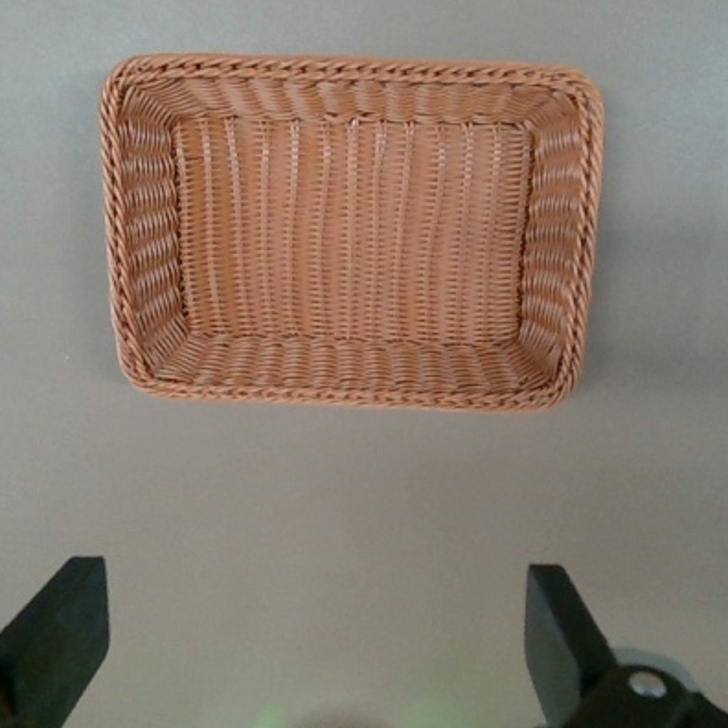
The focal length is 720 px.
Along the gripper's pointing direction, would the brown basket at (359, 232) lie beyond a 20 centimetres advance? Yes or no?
Yes
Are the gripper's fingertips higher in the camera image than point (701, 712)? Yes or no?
Yes
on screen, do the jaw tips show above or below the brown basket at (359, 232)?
Below
